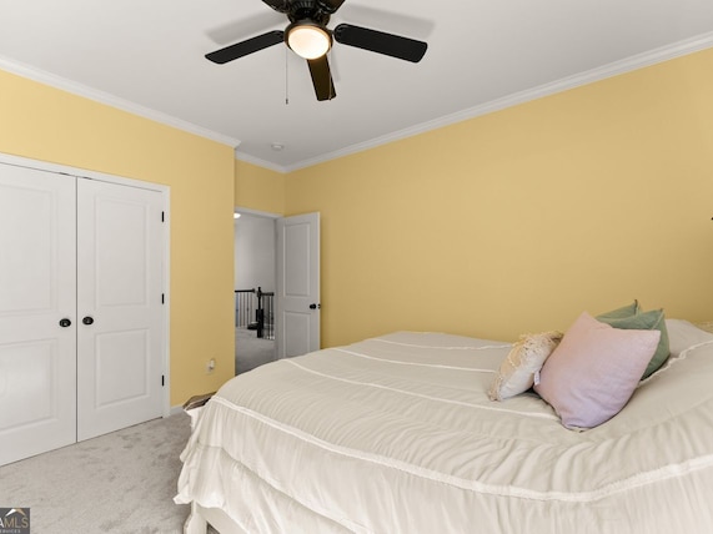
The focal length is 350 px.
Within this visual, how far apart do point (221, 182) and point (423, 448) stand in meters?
3.43

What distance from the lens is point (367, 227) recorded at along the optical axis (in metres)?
3.94

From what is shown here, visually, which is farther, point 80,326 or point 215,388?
point 215,388

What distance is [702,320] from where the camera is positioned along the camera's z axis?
7.51ft

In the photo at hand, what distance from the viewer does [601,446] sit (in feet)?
2.96

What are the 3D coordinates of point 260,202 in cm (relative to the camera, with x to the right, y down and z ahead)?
(-123, -82, 446)

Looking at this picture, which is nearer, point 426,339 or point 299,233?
point 426,339

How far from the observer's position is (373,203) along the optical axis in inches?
153

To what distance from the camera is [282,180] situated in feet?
15.6

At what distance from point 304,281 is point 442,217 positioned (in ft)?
6.20

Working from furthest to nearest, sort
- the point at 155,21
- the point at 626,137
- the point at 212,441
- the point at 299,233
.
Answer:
the point at 299,233, the point at 626,137, the point at 155,21, the point at 212,441

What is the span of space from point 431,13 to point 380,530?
7.97 ft

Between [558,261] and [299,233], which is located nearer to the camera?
[558,261]

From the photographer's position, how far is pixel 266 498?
1297mm

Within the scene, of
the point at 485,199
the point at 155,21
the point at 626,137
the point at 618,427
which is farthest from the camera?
the point at 485,199

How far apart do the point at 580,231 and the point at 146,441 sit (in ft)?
12.1

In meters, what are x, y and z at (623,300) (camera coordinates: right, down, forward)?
(1.90, 0.23, 2.54)

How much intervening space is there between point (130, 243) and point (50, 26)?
1563 millimetres

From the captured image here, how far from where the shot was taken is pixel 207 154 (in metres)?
3.57

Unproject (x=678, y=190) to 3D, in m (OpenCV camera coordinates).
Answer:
(2.12, -0.51, 2.36)

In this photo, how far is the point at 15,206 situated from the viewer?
246 cm

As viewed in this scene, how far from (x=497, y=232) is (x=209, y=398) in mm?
2557

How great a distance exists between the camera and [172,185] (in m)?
3.31
